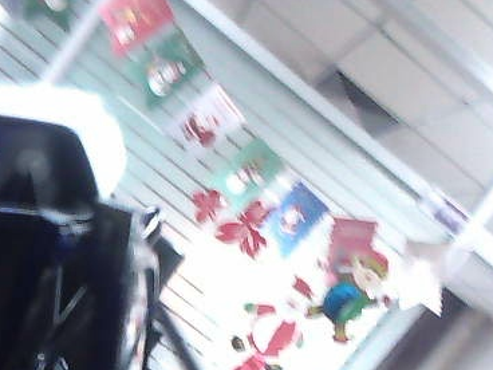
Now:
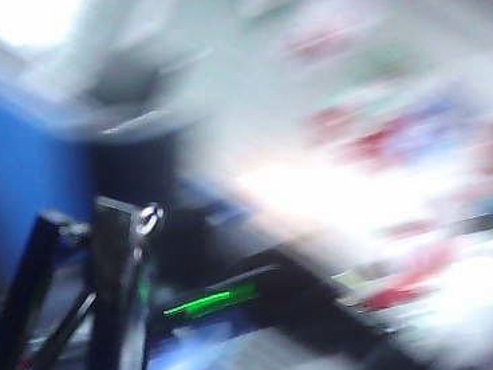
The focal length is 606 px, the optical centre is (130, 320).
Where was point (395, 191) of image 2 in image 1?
[239, 276]
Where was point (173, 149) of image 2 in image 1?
moved
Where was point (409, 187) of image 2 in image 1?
[251, 274]
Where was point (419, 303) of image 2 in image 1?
out of view
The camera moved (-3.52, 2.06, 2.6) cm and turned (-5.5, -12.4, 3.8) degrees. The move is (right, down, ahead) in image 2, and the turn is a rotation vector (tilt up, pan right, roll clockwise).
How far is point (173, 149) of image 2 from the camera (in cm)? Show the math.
Same point in image 1: it moved, so can't triangulate
Estimated depth ≈ 26.9 cm
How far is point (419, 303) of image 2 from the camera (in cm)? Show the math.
Same point in image 1: out of view, so can't triangulate
Estimated depth ≈ 194.9 cm
